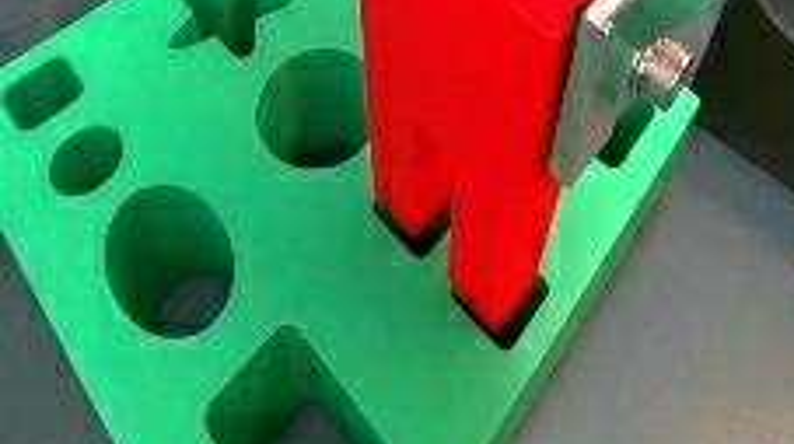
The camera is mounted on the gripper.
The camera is 217 mm above the tabletop.
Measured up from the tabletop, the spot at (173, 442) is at 49 mm.
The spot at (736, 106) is 19 mm above the tabletop.
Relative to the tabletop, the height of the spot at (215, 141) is 49 mm.
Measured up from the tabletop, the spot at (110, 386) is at 49 mm.
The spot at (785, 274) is 0 mm above the tabletop.
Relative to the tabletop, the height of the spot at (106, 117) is 49 mm.
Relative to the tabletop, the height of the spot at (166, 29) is 49 mm.
